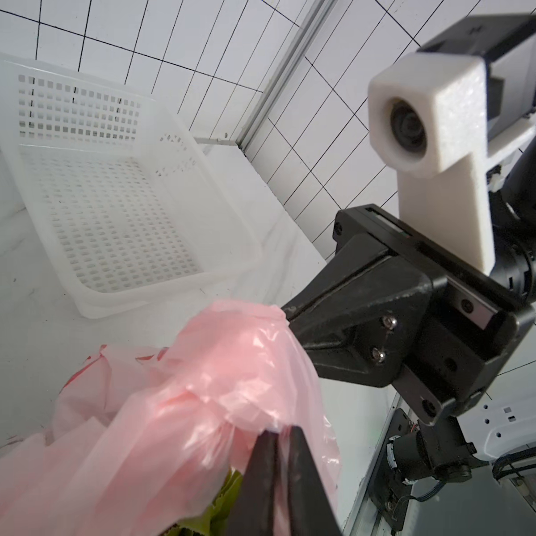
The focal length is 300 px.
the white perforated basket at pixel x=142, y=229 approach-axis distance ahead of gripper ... 0.38 m
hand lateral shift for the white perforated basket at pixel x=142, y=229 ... left by 0.20 m
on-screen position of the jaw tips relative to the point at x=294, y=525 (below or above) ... above
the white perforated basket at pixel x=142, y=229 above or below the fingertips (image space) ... above
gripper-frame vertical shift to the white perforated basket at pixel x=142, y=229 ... down by 0.07 m
